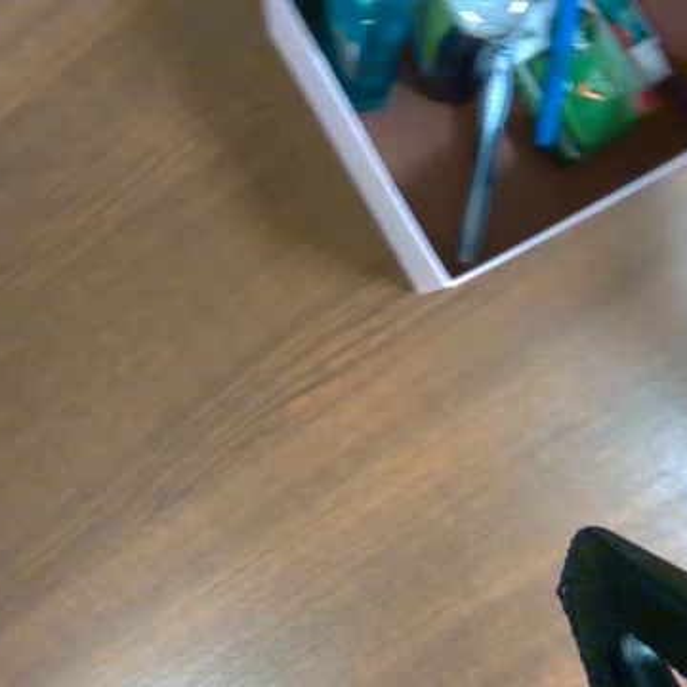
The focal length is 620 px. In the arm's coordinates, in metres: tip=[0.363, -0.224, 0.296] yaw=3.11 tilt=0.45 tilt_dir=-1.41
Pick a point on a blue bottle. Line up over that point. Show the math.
Blue bottle: at (371, 73)
Spot straight below the gripper: (318, 391)
Gap right in the picture ≈ 0.027 m
Gap up in the picture ≈ 0.176 m
Picture right, in the arm's axes = (cos(yaw), sin(yaw)) = (cos(3.11), sin(3.11)) = (-1.000, 0.032)
Picture up, in the arm's axes = (-sin(yaw), cos(yaw)) = (-0.032, -1.000)
Move = gap right × picture right + gap up × picture up = 0.027 × (-1.000, 0.032) + 0.176 × (-0.032, -1.000) = (-0.033, -0.175) m
New position = tip + move = (0.363, -0.224) + (-0.033, -0.175) = (0.330, -0.399) m
Length of the move = √((-0.033)² + (-0.175)²) = 0.178 m
Lined up to begin with (within 0.02 m)? 0.178 ≥ 0.02, so no
